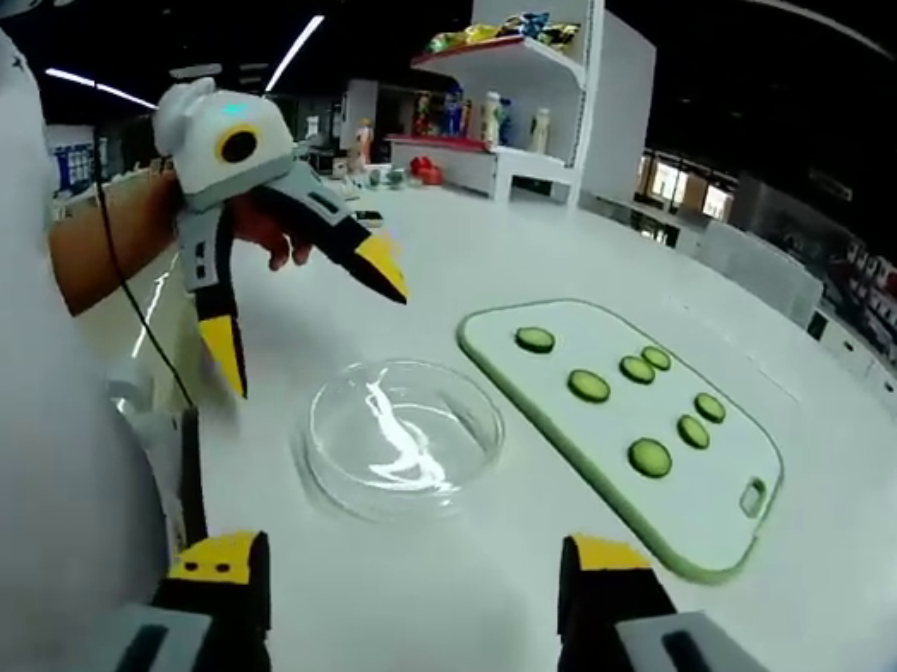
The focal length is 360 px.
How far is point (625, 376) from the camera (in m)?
0.256
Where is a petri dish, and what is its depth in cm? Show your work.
Pixel: (402, 432)
Endpoints: (306, 440), (501, 440)
Size in pixels = 501 - 306 = 195 px
Real size ≈ 11.1 cm
Depth = focal length * real size / size in pixels = 360 * 11.1 / 195 = 20.5 cm
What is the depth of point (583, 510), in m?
0.164
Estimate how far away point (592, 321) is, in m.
0.331
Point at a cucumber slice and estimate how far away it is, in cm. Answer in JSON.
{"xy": [649, 458], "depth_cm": 17.9}
